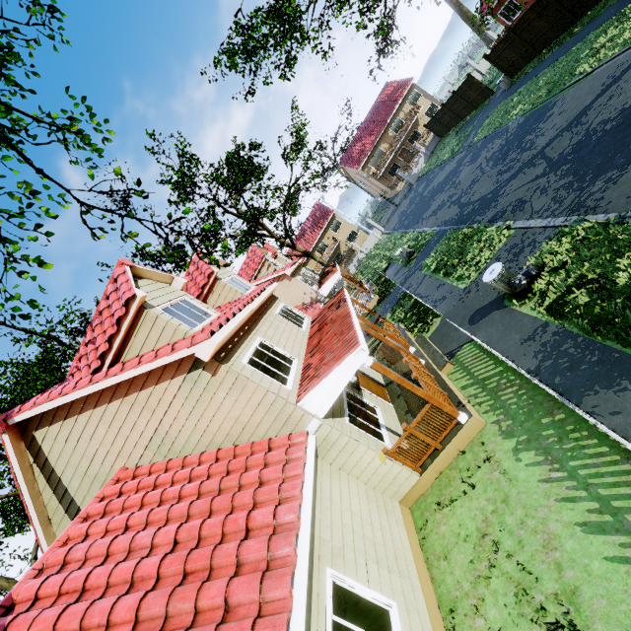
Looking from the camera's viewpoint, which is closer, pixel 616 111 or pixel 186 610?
pixel 186 610

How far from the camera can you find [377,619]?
4973mm

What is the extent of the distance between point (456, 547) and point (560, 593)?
6.55 feet

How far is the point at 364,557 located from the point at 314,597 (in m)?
1.48

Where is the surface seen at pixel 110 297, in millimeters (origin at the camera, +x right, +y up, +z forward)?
(-5020, 448, 7742)

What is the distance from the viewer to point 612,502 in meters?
4.45

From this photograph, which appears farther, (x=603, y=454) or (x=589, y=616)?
(x=603, y=454)

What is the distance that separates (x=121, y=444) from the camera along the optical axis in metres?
7.68

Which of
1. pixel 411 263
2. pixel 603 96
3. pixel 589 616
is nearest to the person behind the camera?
pixel 589 616

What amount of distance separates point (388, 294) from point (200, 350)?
15.7 m

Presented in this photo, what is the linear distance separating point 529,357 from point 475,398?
163 cm

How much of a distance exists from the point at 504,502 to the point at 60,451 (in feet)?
32.7

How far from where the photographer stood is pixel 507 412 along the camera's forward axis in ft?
22.7

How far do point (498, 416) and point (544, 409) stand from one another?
105 cm

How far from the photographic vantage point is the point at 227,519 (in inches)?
211

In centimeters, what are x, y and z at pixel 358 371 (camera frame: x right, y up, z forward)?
(165, -214, 1213)

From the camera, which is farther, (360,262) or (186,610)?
(360,262)

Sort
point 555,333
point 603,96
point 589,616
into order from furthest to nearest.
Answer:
point 603,96 → point 555,333 → point 589,616

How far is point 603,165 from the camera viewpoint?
8789 mm

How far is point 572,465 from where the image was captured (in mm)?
5176

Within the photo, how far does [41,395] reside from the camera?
7.95 m

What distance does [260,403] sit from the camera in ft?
23.9

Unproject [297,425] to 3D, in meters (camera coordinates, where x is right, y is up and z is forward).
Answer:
(-0.43, -2.58, 7.40)
